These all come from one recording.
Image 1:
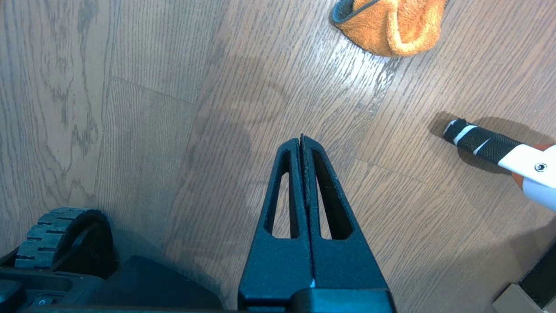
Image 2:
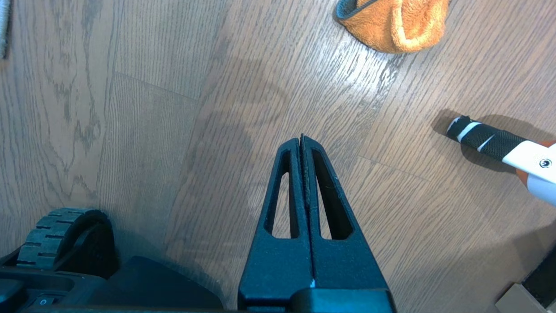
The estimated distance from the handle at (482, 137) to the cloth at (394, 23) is 0.172 meters.
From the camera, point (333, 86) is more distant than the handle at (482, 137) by 0.061 meters.
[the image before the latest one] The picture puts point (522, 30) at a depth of 0.375 meters.
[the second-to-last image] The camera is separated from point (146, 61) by 0.403 meters.
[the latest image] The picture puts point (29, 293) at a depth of 0.318 meters.
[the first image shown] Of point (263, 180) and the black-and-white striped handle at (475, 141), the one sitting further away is point (263, 180).
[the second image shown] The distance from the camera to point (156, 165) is 0.459 meters.
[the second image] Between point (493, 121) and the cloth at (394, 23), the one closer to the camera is the cloth at (394, 23).
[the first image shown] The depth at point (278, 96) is 0.412 meters.
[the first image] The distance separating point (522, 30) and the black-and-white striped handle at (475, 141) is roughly 0.169 meters.
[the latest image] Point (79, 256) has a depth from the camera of 0.413 meters.
